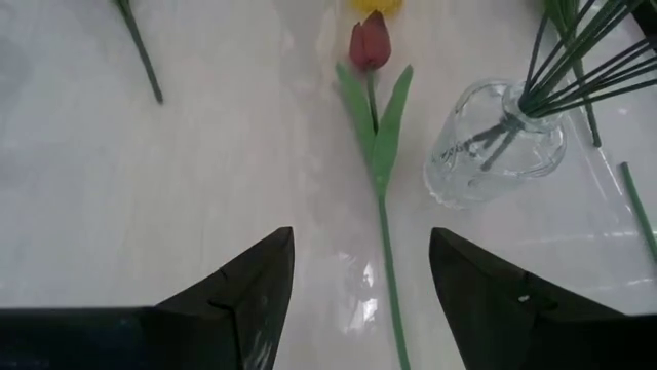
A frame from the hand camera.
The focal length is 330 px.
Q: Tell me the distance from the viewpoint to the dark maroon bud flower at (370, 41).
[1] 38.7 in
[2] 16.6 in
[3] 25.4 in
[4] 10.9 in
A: [4]
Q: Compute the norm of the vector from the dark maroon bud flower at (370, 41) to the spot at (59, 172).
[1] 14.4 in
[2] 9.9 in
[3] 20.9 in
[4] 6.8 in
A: [2]
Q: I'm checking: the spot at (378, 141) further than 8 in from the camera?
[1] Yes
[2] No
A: [1]
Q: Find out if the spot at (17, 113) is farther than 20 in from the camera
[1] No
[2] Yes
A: [1]
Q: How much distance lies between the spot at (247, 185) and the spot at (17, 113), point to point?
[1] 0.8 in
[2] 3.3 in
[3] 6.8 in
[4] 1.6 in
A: [3]
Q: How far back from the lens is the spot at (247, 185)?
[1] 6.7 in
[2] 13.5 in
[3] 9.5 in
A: [3]
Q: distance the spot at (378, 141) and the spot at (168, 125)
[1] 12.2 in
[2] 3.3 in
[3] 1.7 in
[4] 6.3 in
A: [4]
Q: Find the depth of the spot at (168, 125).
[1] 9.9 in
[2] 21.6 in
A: [1]
